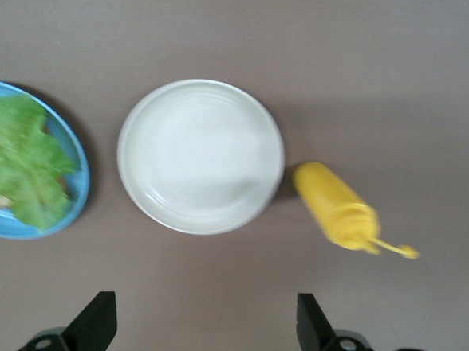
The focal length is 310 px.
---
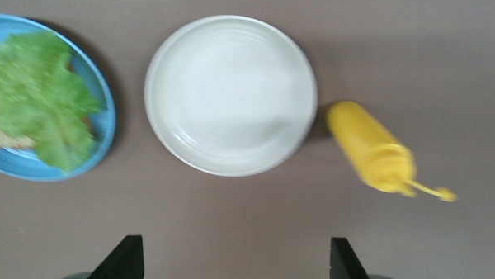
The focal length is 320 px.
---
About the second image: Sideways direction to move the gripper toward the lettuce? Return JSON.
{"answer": "left"}
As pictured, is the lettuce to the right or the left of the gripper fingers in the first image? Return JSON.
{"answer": "left"}
